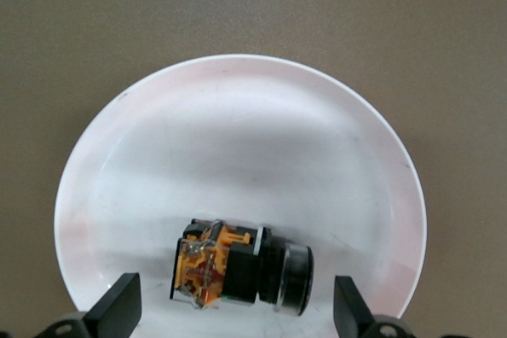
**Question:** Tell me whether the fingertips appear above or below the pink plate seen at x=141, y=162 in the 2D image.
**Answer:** The fingertips appear below the pink plate seen at x=141, y=162 in the 2D image.

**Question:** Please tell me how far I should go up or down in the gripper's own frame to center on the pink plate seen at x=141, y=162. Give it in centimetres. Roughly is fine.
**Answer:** It's 6 cm up.

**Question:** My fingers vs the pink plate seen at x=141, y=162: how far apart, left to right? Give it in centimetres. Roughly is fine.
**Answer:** 5 cm left.

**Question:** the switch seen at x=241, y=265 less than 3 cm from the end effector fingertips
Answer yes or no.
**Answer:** yes

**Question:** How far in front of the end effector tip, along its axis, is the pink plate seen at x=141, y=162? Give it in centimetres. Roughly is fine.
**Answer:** 1 cm along the approach axis.

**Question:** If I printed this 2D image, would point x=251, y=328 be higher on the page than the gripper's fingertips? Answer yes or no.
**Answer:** No.

